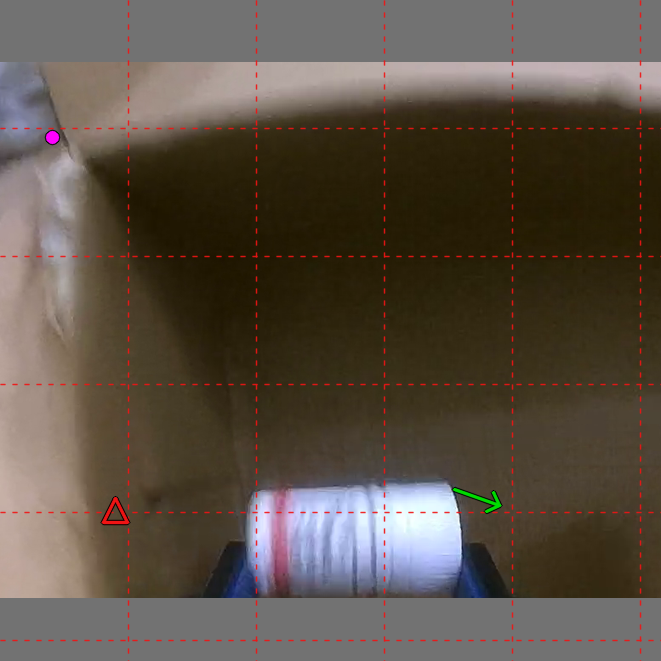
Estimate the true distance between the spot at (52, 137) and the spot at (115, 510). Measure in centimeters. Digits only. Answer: 40.2
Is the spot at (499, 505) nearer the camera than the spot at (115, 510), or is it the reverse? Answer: spot at (115, 510)
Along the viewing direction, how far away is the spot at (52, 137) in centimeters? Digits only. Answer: 38.8
